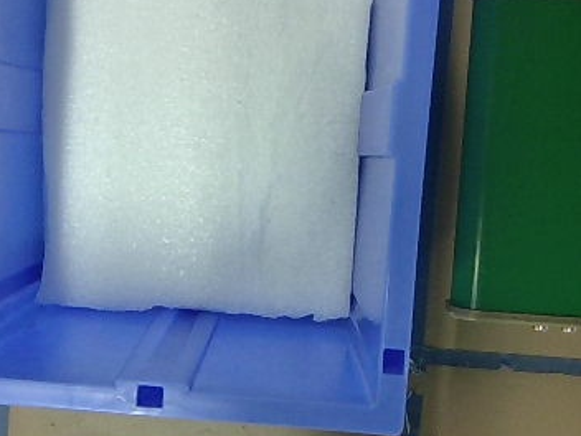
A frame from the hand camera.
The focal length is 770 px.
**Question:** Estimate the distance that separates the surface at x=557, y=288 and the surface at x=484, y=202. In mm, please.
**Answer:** 53

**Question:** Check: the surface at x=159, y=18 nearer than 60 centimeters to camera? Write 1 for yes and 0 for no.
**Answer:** 1

